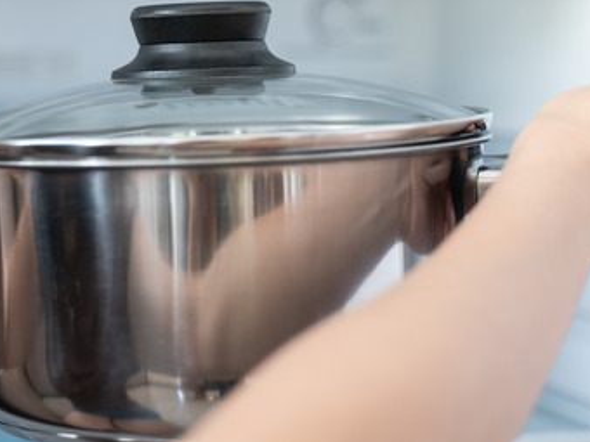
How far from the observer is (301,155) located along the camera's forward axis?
17.8 inches

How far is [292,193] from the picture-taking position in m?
0.46

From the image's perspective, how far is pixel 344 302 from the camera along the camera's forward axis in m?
0.47

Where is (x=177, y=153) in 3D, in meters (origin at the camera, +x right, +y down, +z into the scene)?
(-0.05, -0.03, 0.44)

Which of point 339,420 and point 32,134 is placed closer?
point 339,420

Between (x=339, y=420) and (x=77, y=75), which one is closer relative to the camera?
(x=339, y=420)

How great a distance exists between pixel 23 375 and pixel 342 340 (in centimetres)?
20

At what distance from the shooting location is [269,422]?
1.02 ft

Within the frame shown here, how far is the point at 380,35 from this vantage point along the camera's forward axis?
4.57 ft

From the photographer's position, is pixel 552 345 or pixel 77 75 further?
pixel 77 75

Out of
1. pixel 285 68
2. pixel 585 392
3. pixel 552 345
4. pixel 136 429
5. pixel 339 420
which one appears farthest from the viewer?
pixel 585 392

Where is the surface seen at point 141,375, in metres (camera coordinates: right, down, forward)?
(-0.06, 0.07, 0.45)

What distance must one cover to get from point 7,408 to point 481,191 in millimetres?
242

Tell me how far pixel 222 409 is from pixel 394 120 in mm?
193

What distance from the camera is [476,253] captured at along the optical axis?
378 mm

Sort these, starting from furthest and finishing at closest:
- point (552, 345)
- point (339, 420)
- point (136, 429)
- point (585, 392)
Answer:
point (585, 392), point (136, 429), point (552, 345), point (339, 420)

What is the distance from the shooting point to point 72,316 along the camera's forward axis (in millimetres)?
462

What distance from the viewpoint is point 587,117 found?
0.48m

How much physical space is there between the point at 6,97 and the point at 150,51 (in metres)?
0.78

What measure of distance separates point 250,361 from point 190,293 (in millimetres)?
39

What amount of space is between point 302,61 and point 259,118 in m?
0.92

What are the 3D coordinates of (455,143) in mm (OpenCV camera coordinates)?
(72, -36, 500)

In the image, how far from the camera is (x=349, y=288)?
0.47 metres
